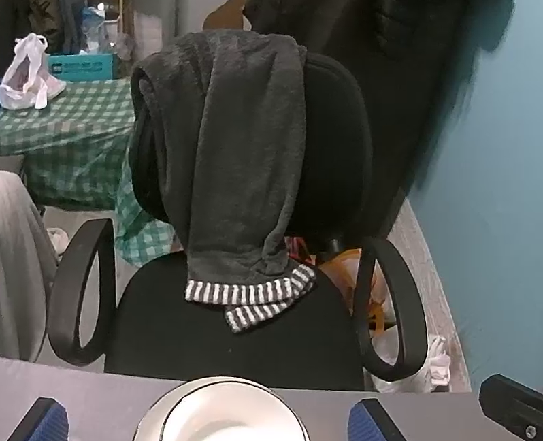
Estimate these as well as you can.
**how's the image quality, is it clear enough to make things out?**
it's a bit soft and grainy, but the main things are easy to make out.

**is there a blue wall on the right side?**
yes, there's a light blue wall on the right.

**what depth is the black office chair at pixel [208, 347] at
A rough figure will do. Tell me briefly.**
I'd estimate 71 cm.

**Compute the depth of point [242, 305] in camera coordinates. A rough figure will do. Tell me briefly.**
Approximately 78 cm.

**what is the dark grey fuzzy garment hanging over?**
the back of the black chair

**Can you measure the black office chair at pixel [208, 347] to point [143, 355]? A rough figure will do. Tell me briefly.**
Somewhere around 12 cm.

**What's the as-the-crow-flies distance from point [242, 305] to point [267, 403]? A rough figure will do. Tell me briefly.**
They're about 47 cm apart.

